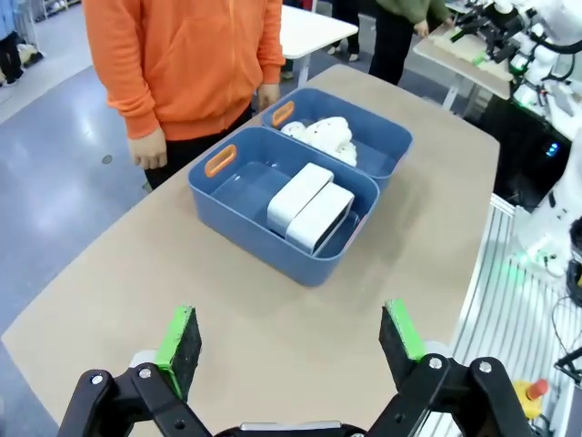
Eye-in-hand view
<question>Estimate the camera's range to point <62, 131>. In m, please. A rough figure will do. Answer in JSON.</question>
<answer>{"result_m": 2.04}</answer>
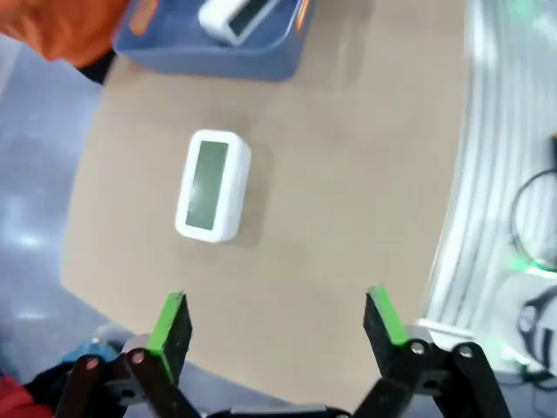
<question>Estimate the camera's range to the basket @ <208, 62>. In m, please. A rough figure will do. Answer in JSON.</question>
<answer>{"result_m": 0.38}</answer>
